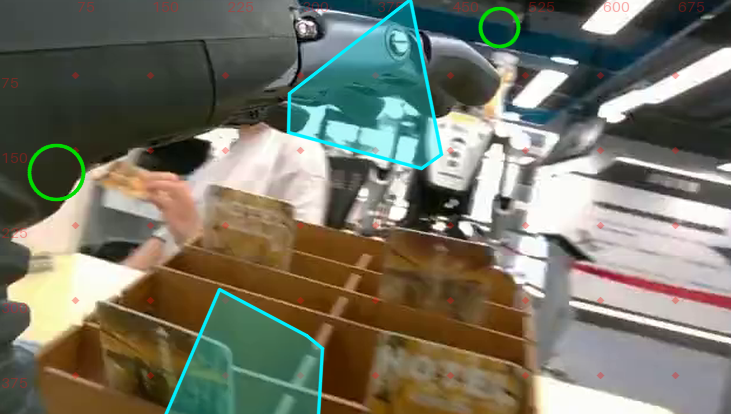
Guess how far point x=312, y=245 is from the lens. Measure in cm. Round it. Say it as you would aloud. Twenty-eight centimetres.
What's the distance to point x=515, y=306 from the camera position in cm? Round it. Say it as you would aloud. Twenty-five centimetres.
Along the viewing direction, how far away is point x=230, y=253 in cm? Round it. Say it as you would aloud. Twenty-five centimetres.
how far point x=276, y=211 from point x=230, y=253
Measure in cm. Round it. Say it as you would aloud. Three centimetres.
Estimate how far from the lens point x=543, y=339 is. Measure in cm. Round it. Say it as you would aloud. Two hundred sixty-seven centimetres.
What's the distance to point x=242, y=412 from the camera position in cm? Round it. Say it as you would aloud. Eighteen centimetres.
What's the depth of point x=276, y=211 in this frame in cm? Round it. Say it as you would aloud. Twenty-five centimetres.
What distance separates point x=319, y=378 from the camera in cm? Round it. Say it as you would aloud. Twenty-one centimetres.
